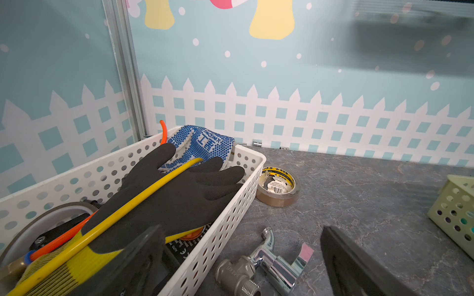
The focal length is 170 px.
The tape roll at (278, 187) appears at a camera distance of 32.8 centimeters.
The arm's lateral step to align the jaws with the white tool basket at (251, 158) is 2.3 centimeters right.
The along-axis distance from the fingertips to the metal tap at (266, 266) works out to 5.2 centimeters.
The arm's lateral step to align the jaws with the tape roll at (278, 187) is 7.8 centimeters right.
Seen from the camera, the white tool basket at (251, 158) lies at a depth of 29.2 centimeters.
